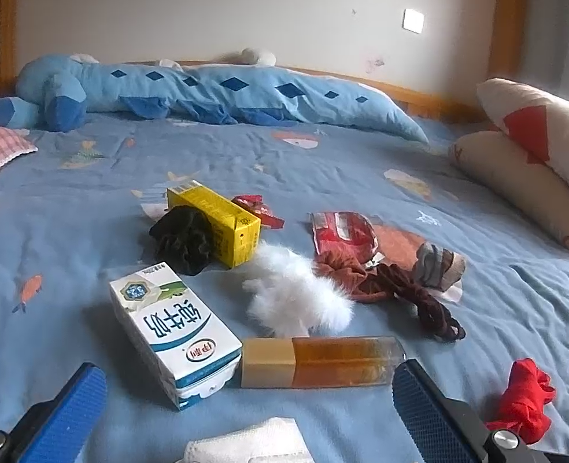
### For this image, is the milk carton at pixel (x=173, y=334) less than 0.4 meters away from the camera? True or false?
True

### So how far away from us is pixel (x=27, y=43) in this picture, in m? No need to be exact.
About 0.93 meters

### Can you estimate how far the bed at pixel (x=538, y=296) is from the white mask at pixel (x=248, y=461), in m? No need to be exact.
About 0.43 meters

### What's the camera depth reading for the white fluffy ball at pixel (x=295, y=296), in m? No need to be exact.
About 0.28 meters

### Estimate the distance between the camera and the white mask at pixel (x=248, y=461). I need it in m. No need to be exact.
About 0.15 meters

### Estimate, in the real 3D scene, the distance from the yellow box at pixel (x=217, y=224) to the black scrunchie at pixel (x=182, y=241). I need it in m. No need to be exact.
About 0.04 meters

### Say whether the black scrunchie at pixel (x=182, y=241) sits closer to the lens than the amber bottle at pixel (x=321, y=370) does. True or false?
False

